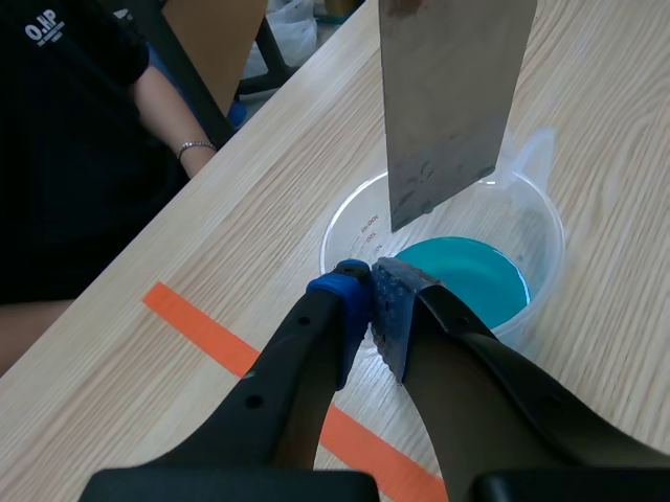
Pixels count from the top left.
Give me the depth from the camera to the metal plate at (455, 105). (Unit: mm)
Approximately 103 mm.
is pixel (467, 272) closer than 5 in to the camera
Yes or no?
no
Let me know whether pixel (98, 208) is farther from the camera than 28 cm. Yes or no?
yes
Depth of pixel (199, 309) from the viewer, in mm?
296 mm from the camera.
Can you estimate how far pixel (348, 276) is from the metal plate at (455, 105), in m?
Around 0.052 m, point to point.
